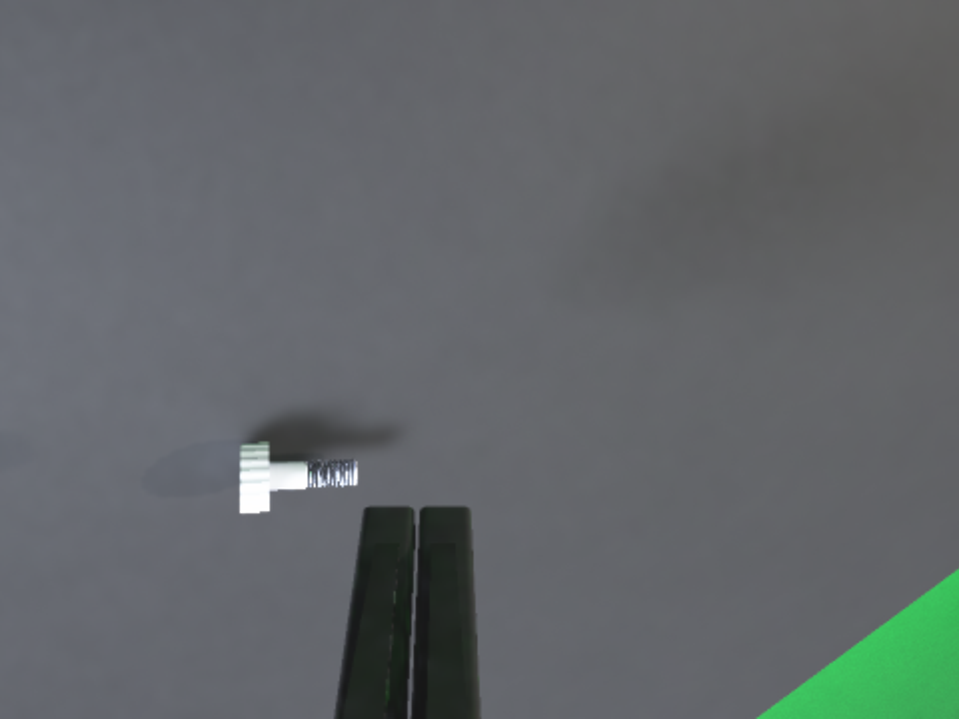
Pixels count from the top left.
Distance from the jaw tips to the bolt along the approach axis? Approximately 4.3 centimetres
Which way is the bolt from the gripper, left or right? Left
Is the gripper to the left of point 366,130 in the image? No
